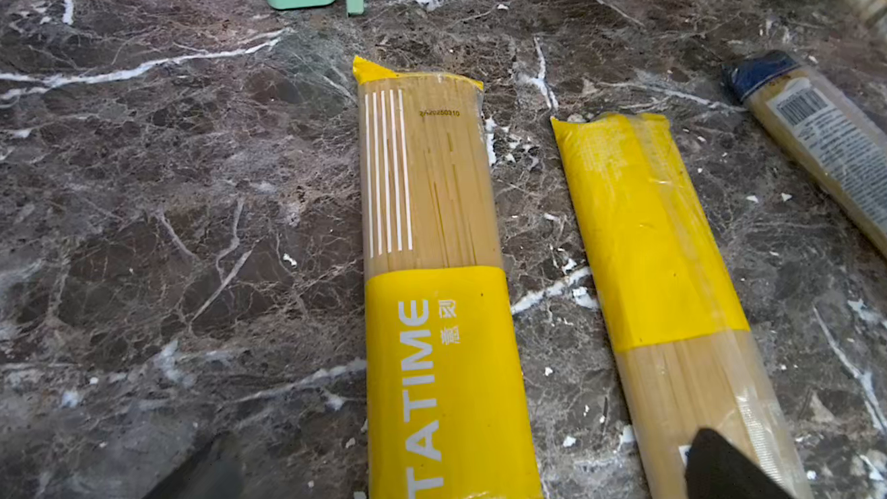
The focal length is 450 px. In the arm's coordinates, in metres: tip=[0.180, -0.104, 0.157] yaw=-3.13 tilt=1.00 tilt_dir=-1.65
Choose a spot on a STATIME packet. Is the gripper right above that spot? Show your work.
STATIME packet: pixel (436, 328)
Going straight down, the gripper lands at: (417, 469)
Gap right in the picture: about 0.007 m
Gap up in the picture: about 0.058 m
Picture right, in the arm's axes = (cos(yaw), sin(yaw)) = (cos(-3.13), sin(-3.13)) = (-1.000, -0.012)
Picture up, in the arm's axes = (-sin(yaw), cos(yaw)) = (0.012, -1.000)
Move = gap right * picture right + gap up * picture up = 0.007 * (-1.000, -0.012) + 0.058 * (0.012, -1.000) = (-0.006, -0.058) m
New position = tip + move = (0.180, -0.104) + (-0.006, -0.058) = (0.174, -0.162) m
Distance to move = sqrt((-0.006)^2 + (-0.058)^2) = 0.058 m
Lined up (within 0.02 m)? 0.058 >= 0.02, so no
